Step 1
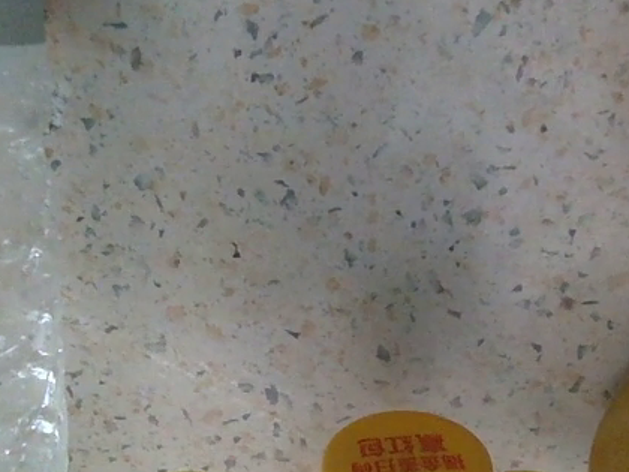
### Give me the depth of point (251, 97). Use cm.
10.9

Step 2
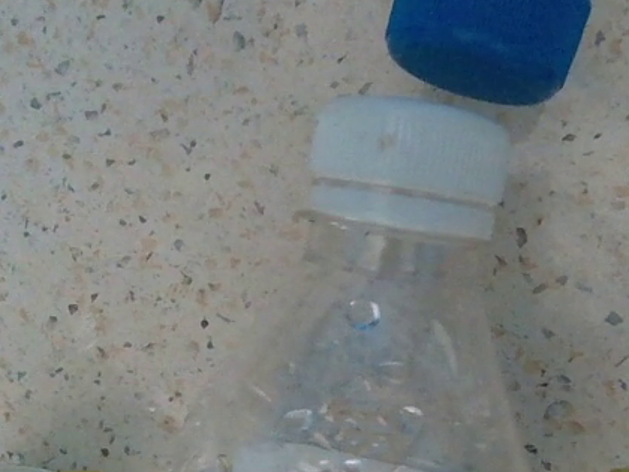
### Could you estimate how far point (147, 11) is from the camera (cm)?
14.5

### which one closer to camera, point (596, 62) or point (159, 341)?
point (596, 62)

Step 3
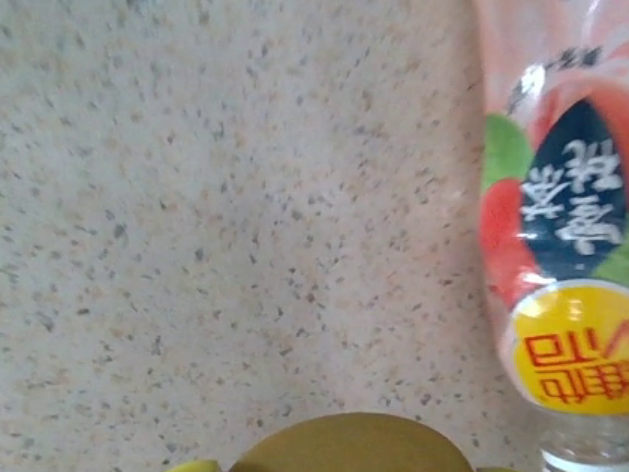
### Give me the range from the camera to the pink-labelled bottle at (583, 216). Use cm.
15.5

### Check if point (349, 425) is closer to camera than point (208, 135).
yes

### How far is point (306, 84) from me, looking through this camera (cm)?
19.9

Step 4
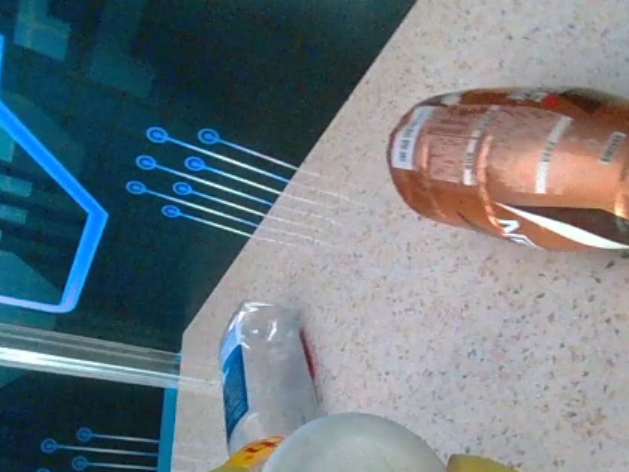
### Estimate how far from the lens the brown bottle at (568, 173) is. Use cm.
18.0

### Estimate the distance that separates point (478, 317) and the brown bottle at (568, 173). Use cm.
10.7

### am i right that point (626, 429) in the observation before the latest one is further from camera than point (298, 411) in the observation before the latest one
no

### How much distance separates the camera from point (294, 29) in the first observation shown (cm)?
10.6

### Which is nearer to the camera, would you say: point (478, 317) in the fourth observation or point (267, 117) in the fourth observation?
point (478, 317) in the fourth observation

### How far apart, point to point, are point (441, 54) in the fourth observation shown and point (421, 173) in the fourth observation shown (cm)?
15.9

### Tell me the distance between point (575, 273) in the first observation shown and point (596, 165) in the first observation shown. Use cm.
2.3

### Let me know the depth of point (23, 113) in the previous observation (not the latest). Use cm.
18.9

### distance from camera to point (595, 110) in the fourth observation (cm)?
18.5

